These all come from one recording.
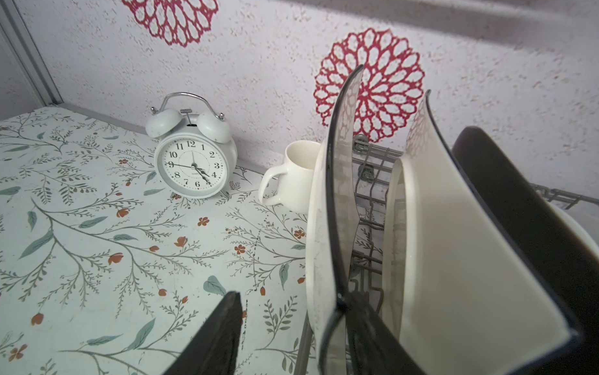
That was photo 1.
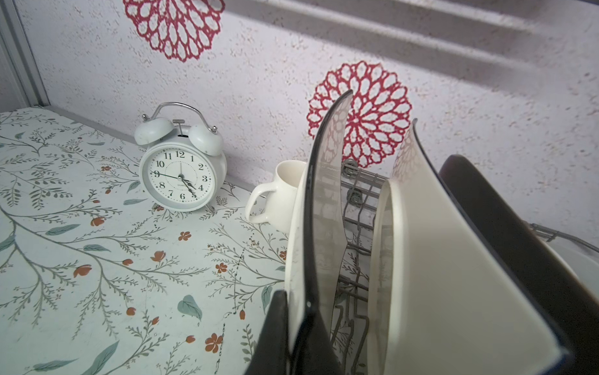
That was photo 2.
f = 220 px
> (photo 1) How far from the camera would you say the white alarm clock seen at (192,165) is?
0.319 meters
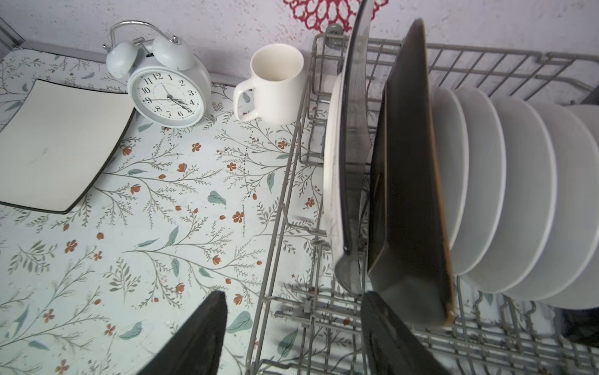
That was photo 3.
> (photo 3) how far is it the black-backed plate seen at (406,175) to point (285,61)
0.289 meters
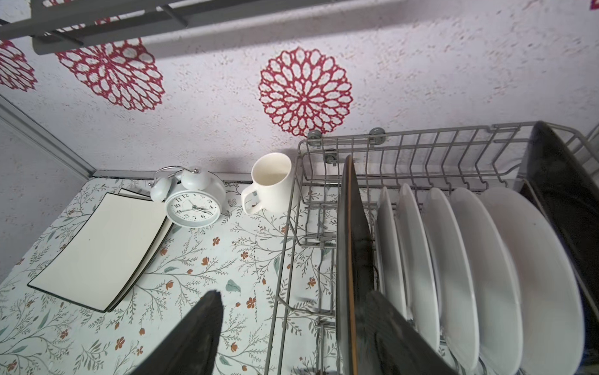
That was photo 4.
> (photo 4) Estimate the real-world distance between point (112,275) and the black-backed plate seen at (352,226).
0.514 meters
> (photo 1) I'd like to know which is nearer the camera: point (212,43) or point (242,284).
Point (242,284)
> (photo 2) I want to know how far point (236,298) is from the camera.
0.262 meters
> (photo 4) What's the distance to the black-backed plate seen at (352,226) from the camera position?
0.198 meters
